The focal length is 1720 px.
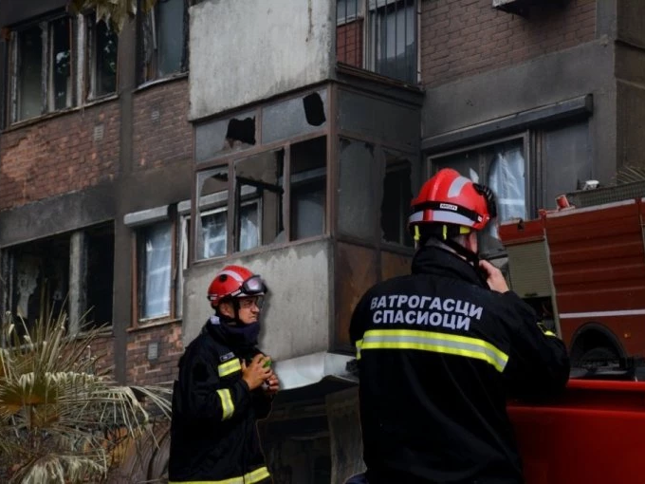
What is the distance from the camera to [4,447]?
35.2 ft

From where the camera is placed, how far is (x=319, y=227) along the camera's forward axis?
18.2 meters

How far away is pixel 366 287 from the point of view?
17.7m

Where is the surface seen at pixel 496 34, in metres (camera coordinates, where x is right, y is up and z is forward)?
(1.80, 2.14, 17.79)

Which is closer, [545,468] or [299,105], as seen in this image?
[545,468]

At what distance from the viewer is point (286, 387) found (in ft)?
57.5

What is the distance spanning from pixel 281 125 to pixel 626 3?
3924 millimetres

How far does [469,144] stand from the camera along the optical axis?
58.9ft

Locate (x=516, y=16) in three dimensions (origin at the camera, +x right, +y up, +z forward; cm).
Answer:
(198, 230, 1758)

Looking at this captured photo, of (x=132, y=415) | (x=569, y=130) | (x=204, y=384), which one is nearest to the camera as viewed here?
(x=204, y=384)

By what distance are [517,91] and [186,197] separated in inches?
196

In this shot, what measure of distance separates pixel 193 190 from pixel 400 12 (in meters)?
3.10

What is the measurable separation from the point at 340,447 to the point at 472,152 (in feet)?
11.0

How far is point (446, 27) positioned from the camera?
1836 centimetres

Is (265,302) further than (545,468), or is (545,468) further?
(265,302)

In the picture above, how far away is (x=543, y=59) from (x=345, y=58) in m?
2.95

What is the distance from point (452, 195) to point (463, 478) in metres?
0.98

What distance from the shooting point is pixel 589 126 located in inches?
652

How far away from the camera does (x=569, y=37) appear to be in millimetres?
16990

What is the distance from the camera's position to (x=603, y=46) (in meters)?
16.5

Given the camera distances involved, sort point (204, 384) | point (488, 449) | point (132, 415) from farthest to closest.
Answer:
point (132, 415) > point (204, 384) > point (488, 449)

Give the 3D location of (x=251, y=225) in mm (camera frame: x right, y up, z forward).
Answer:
(-790, 186, 19232)
